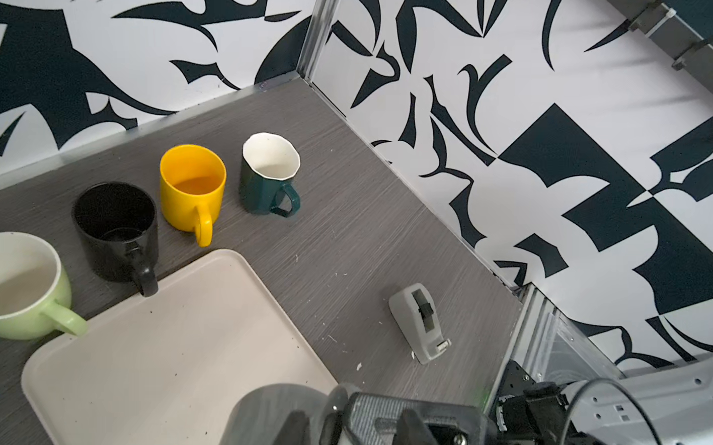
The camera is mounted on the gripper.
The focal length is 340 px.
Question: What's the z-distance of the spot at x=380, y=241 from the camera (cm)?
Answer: 66.1 centimeters

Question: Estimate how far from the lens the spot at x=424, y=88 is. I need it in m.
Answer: 0.719 meters

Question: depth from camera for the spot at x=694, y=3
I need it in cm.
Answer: 44.9 centimeters

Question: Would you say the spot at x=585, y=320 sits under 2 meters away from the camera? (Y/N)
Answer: Y

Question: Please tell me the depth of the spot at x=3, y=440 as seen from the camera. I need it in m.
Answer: 0.318 meters

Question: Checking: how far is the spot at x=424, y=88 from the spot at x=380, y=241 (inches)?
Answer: 12.4 inches

